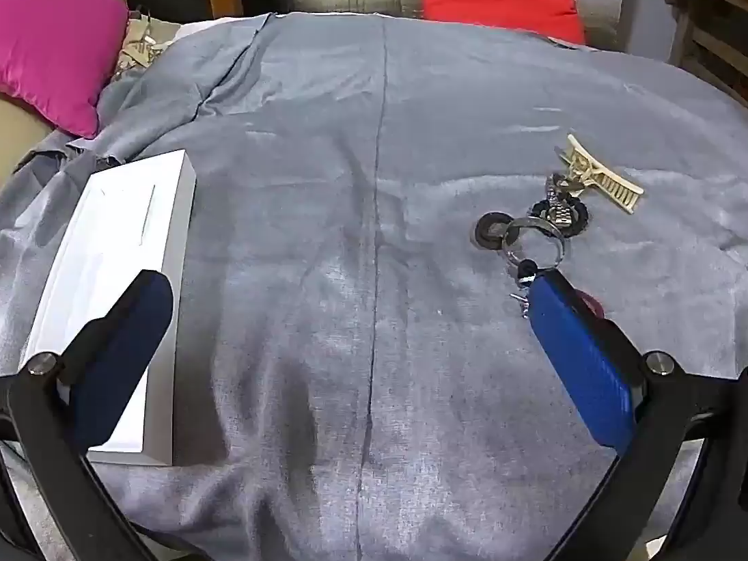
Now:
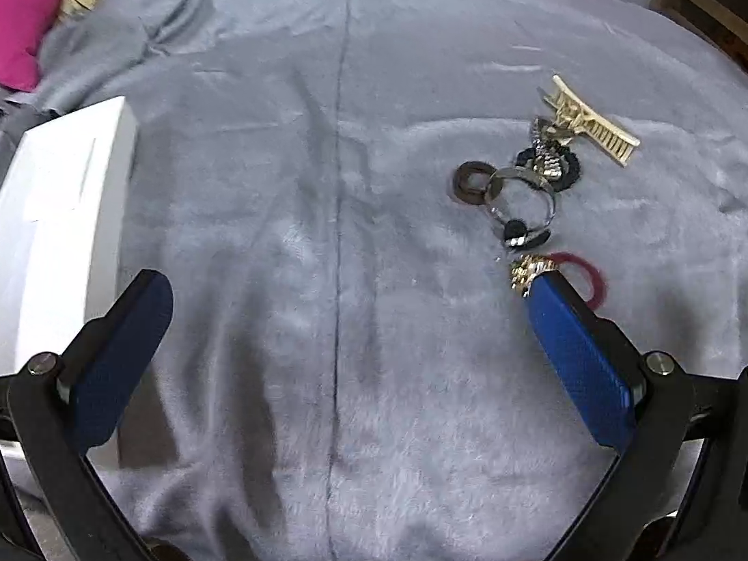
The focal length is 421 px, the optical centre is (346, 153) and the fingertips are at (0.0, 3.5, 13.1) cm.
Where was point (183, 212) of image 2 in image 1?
[241, 253]
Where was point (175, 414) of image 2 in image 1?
[228, 419]
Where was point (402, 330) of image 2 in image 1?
[429, 352]
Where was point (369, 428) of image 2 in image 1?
[398, 432]
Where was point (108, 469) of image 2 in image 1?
[160, 466]
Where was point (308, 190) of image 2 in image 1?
[351, 238]
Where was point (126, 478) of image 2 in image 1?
[175, 475]
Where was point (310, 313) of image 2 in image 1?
[350, 337]
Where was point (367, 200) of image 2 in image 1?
[401, 247]
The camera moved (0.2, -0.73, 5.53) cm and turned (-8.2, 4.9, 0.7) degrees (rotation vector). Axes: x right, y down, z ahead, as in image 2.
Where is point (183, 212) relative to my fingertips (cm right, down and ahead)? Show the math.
In image 1: (241, 253)
Lens distortion: too large to triangulate
Estimated depth ~ 32.4 cm
Right of the camera ~ -13.4 cm
Down from the camera ~ 4.9 cm
Offset = (right, down, depth) - fingertips = (-13.4, 4.9, 32.4) - (0.0, 3.5, 13.1) = (-13.4, 1.4, 19.3) cm
Is that point where the fingertips would close? no
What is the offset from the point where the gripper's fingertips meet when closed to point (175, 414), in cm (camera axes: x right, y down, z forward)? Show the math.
In image 1: (228, 419)
Lens distortion: large, but it has little effect on this depth
Corrected for the turn = (228, 419) rotated by (8.2, -4.9, -0.7) degrees = (201, 348)
Shift in y = 348 - 414 = -66 px
Pixels from centre = 348 - 153 = 195 px
Depth = (focal length * move down - pixels from centre * move ahead) / shift = (421 * (-0.73) - 195 * 5.53) / (-66) = (-307.33 - 1078.35) / (-66) = -1385.68 / (-66) = 21.0 cm
Right of the camera ~ -10.7 cm
Down from the camera ~ 16.3 cm
Offset = (right, down, depth) - fingertips = (-10.7, 16.3, 21.0) - (0.0, 3.5, 13.1) = (-10.7, 12.8, 7.9) cm
Is that point where the fingertips would close? no
